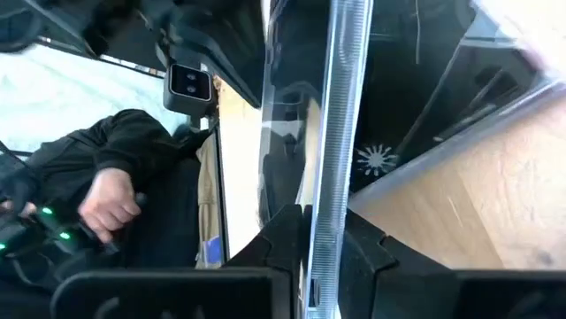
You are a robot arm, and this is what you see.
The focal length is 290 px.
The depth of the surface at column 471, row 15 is 119 millimeters.
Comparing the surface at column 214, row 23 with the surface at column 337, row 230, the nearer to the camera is the surface at column 337, row 230.
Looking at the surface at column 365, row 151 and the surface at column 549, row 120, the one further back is the surface at column 365, row 151.
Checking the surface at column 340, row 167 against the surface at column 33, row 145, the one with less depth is the surface at column 340, row 167.
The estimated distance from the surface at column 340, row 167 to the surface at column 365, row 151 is 79 millimeters.
